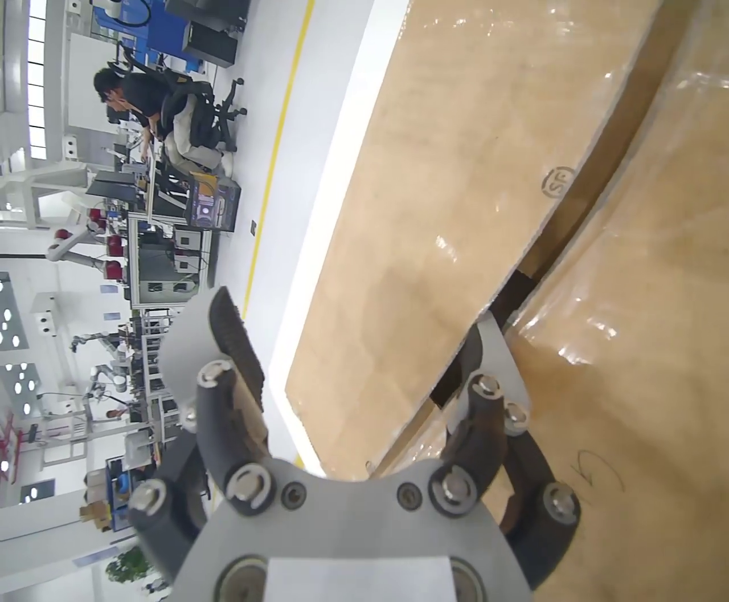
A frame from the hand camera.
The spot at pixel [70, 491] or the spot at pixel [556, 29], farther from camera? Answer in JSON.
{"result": "spot at pixel [70, 491]"}
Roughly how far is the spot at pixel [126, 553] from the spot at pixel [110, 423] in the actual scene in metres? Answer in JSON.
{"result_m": 2.06}
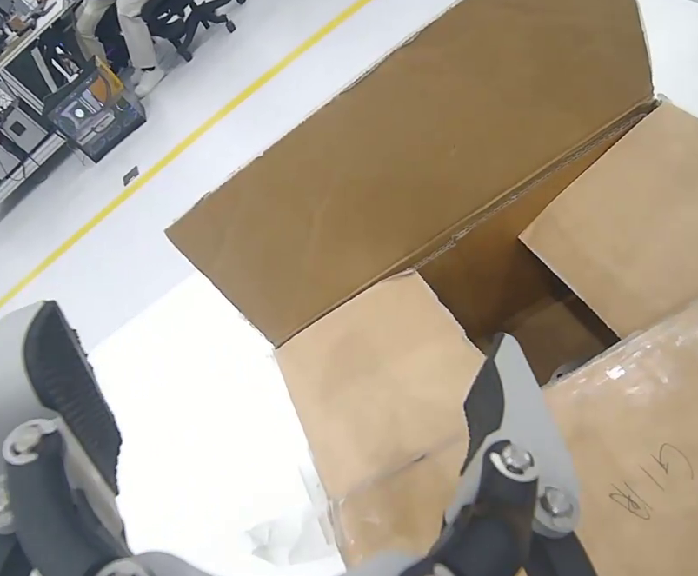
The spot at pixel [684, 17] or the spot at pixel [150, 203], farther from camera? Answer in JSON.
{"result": "spot at pixel [150, 203]"}
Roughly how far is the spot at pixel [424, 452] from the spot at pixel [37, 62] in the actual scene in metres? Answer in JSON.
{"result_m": 3.18}
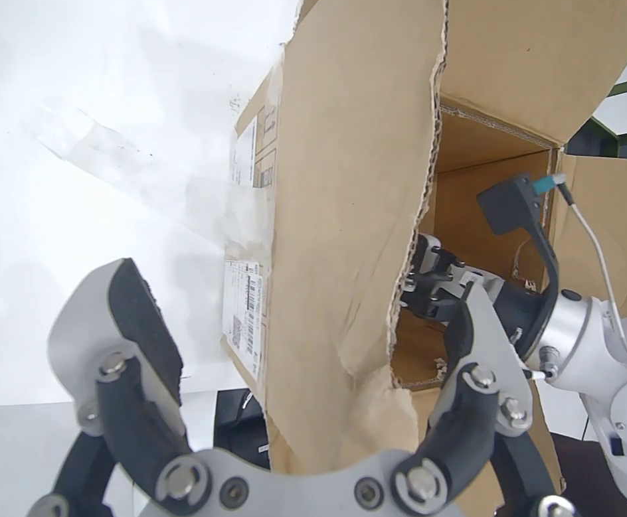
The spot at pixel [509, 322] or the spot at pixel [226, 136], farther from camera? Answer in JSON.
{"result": "spot at pixel [226, 136]"}
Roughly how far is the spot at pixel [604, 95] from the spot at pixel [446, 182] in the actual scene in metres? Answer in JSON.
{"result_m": 0.20}
